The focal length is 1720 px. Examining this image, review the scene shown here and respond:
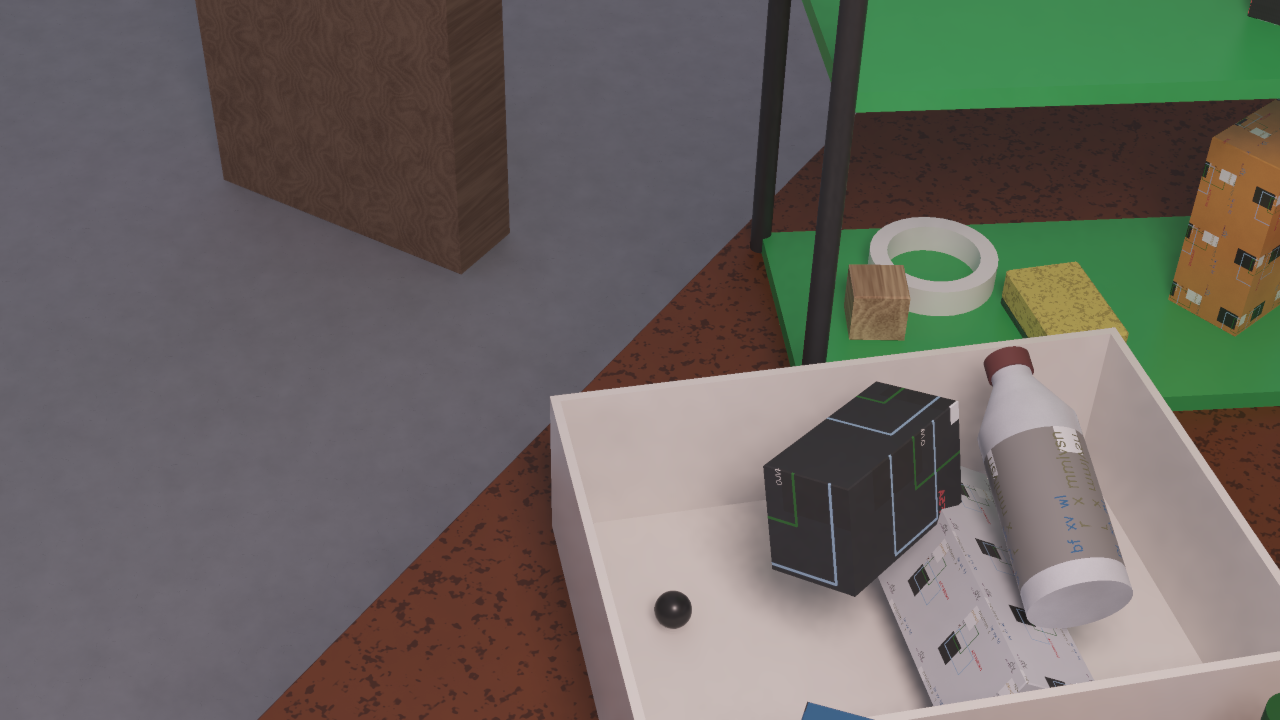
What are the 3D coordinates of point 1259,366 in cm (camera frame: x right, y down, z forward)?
(48.2, 0.5, 133.7)

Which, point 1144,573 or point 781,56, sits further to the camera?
point 781,56

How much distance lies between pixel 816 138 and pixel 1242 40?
6.922 feet

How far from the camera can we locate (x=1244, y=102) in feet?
5.488

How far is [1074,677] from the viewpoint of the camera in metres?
1.020

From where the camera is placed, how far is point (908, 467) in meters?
1.048

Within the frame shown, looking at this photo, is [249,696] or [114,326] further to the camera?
[114,326]

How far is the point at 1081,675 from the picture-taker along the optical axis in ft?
3.368

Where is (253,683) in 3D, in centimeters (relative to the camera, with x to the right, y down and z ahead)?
(-50.1, 41.9, 222.7)

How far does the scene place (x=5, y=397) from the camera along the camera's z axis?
2648 mm

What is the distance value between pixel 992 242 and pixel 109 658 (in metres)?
1.365

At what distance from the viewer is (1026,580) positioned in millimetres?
1023

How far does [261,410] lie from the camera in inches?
103.82

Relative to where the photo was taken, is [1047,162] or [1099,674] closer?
[1099,674]

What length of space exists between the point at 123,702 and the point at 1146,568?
1.461m

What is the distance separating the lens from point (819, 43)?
1177 millimetres

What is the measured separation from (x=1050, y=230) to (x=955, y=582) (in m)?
0.506
